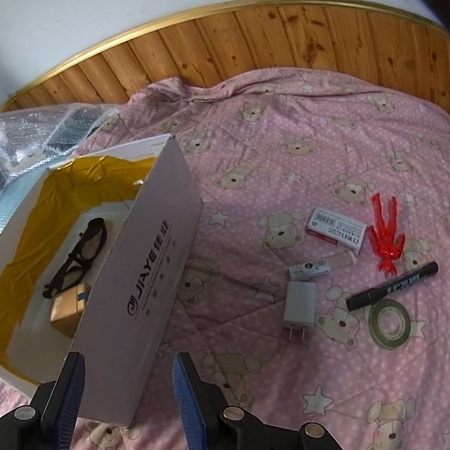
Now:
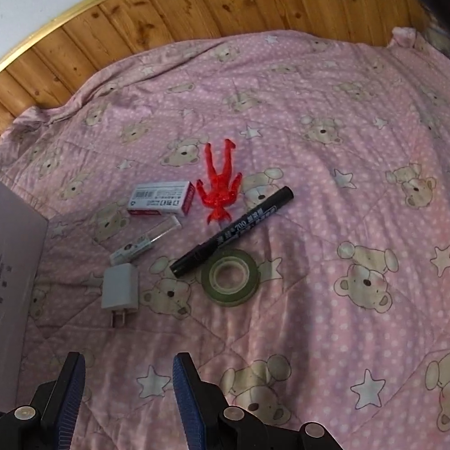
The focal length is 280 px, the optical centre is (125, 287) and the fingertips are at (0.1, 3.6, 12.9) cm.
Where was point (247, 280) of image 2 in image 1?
[402, 332]
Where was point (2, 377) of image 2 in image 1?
[144, 361]
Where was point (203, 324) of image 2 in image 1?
[364, 359]
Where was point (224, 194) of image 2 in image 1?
[393, 249]
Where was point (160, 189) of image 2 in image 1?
[340, 220]
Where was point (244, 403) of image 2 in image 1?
[384, 432]
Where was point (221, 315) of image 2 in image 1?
[378, 355]
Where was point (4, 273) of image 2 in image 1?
[170, 247]
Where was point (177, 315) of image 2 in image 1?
[347, 345]
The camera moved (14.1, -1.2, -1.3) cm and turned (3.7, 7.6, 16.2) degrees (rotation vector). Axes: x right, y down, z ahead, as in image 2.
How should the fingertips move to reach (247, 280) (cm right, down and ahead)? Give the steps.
In image 1: (402, 332)
Lens distortion: too large to triangulate
Estimated depth ≈ 20.5 cm
Right of the camera ≈ 9.5 cm
Down from the camera ≈ -0.5 cm
From the fingertips = (right, down, depth) − fingertips = (9.5, -0.5, 20.5) − (0.1, 3.6, 12.9) = (9.4, -4.1, 7.6) cm
Is that point where the fingertips would close? no
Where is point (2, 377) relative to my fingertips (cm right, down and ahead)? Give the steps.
In image 1: (144, 361)
Lens distortion: too large to triangulate
Estimated depth ≈ 27.7 cm
Right of the camera ≈ -13.7 cm
Down from the camera ≈ 10.0 cm
From the fingertips = (right, down, depth) − fingertips = (-13.7, 10.0, 27.7) − (0.1, 3.6, 12.9) = (-13.8, 6.4, 14.8) cm
Is that point where the fingertips would close? no
